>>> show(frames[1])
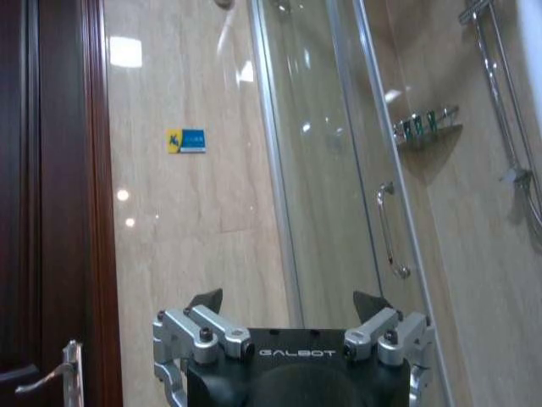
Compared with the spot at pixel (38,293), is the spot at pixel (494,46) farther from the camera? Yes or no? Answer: Yes
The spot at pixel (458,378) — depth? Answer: 1.147 metres
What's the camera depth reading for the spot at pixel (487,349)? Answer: 1.167 metres
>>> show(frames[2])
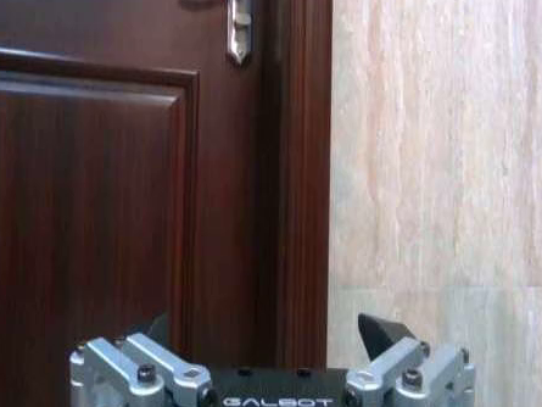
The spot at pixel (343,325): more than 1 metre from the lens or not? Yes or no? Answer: No
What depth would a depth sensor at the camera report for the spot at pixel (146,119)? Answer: 0.647 metres
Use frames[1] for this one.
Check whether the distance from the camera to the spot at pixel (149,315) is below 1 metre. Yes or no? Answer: Yes
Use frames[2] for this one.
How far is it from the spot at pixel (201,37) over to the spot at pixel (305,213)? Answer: 0.291 metres
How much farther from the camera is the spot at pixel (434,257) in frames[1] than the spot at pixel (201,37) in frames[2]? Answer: 0.559 metres
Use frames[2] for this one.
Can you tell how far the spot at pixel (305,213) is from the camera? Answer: 0.607 metres
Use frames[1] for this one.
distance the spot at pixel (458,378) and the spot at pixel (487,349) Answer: 0.160 metres
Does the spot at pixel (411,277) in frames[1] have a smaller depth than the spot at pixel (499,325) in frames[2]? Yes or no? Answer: Yes
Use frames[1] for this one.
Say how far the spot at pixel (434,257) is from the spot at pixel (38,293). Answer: 1.438 metres
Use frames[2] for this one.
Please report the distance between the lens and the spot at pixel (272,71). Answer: 0.660 metres
